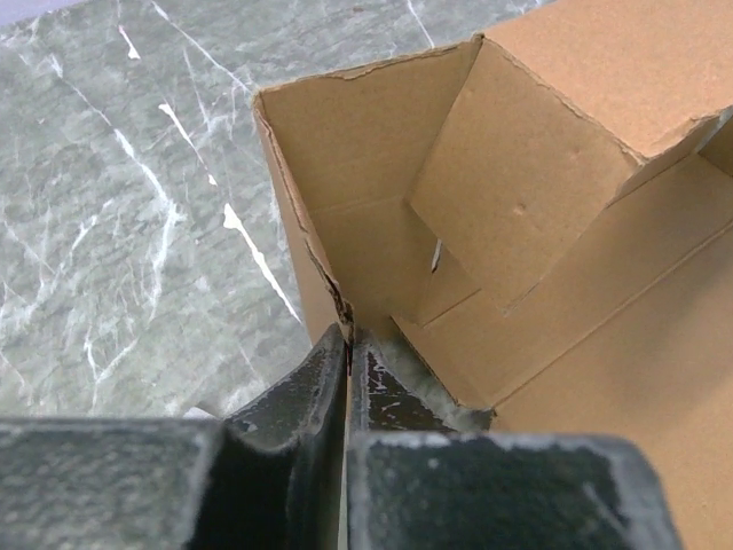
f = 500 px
From where the camera sits, does the surface at (x=78, y=189) lie nearer than the surface at (x=80, y=55)?
1) No
2) Yes
Answer:
2
From where the camera sits, does the surface at (x=649, y=293) lie nearer than the surface at (x=629, y=115)?
1) Yes
2) No
Answer:
2
From where the camera sits, does the surface at (x=502, y=324) lie nearer than the surface at (x=61, y=178)?
1) No
2) Yes
Answer:
2
Tell me the distance between the camera and the surface at (x=104, y=281).
1) 22.3 inches
2) 11.8 inches
Answer:
2
